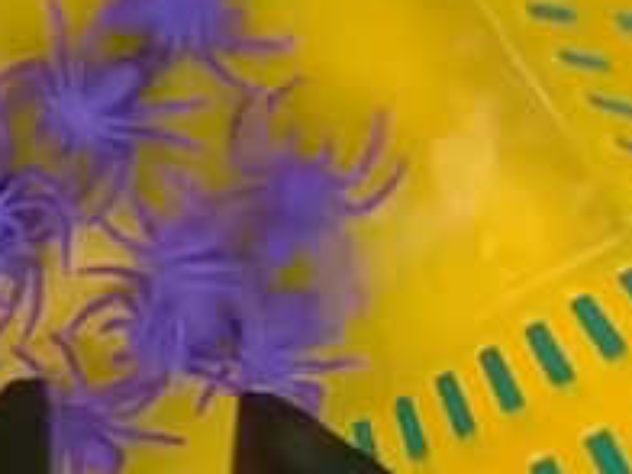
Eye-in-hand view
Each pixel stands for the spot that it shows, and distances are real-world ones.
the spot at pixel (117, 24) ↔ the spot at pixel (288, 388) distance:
2 in
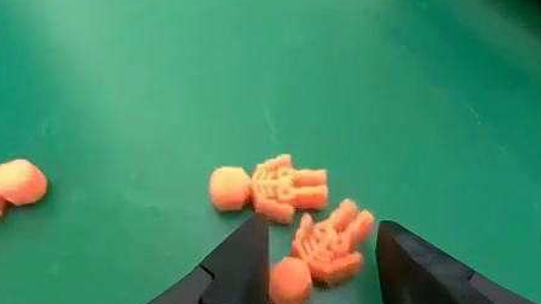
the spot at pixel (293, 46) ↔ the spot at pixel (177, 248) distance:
4 in
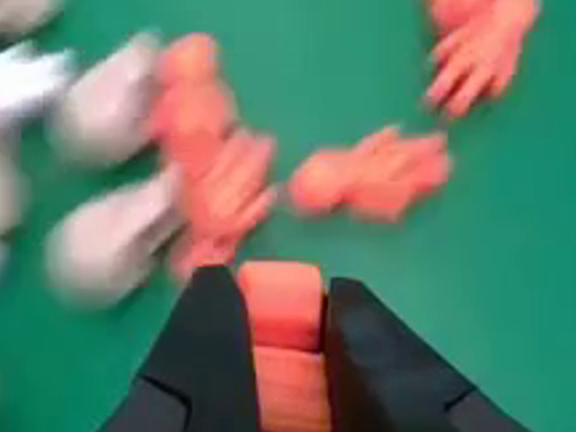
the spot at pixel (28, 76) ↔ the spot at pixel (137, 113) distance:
1 in
